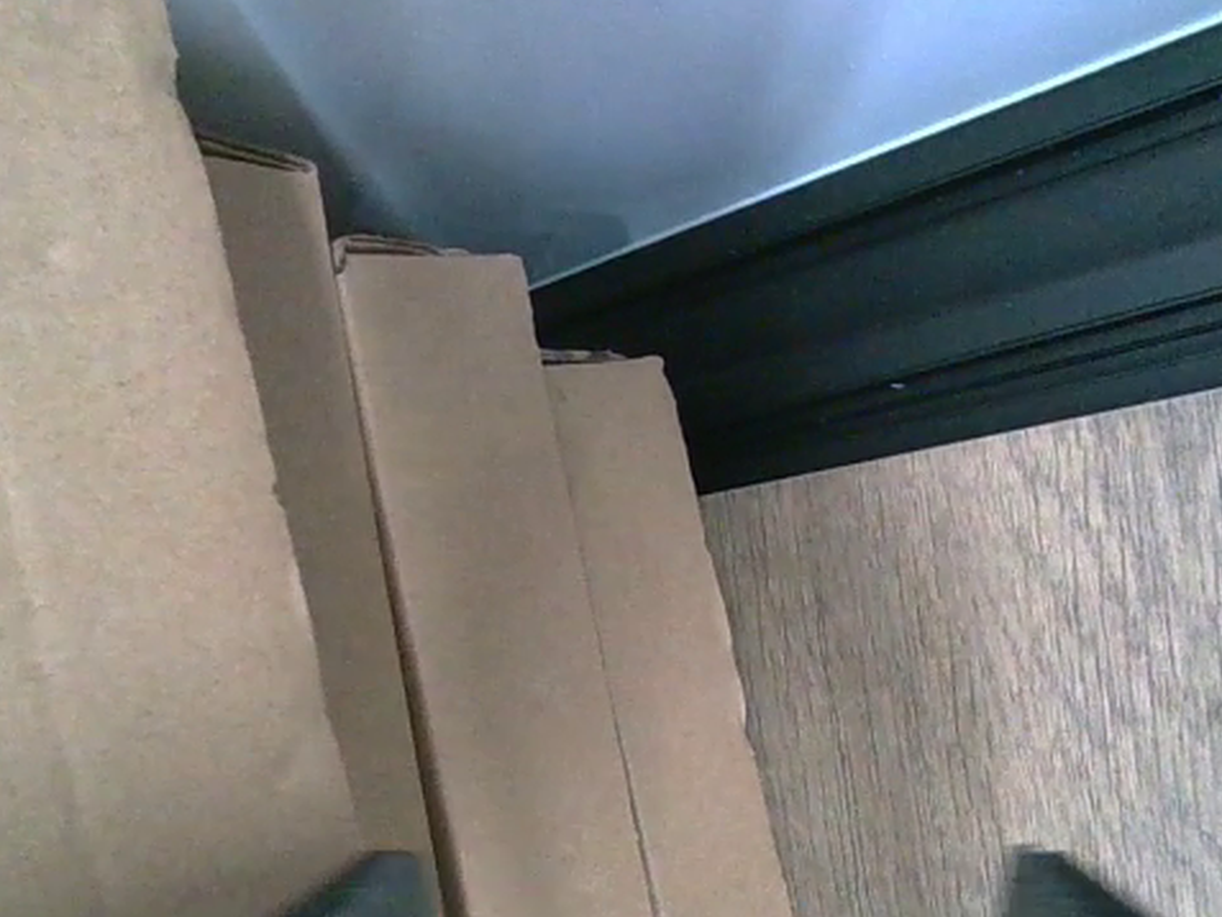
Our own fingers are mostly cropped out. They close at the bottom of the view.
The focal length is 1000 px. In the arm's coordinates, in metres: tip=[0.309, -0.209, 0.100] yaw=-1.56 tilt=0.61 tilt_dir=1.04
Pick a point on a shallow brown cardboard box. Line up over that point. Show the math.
Shallow brown cardboard box: at (270, 201)
Spot straight below the gripper: (979, 699)
Error right in the image ≈ -0.067 m
Error up in the image ≈ 0.074 m
Image right, in the arm's axes = (cos(yaw), sin(yaw)) = (cos(-1.56), sin(-1.56)) = (0.011, -1.000)
Image up, in the arm's axes = (-sin(yaw), cos(yaw)) = (1.000, 0.011)
Move = error right × image right + error up × image up = -0.067 × (0.011, -1.000) + 0.074 × (1.000, 0.011) = (0.073, 0.068) m
New position = tip + move = (0.309, -0.209) + (0.073, 0.068) = (0.382, -0.141) m
Length of the move = √(0.073² + 0.068²) = 0.100 m
Lined up before the move (within 0.02 m)? 0.100 ≥ 0.02, so no
